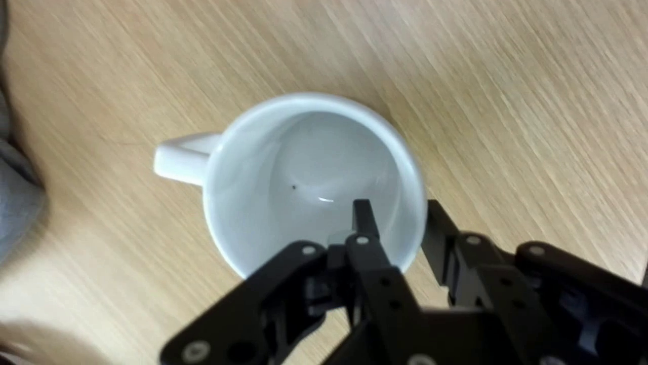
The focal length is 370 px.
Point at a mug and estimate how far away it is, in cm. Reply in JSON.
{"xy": [309, 155], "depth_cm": 23.5}
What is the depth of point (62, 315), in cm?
31.8
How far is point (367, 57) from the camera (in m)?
0.219
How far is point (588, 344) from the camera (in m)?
0.105
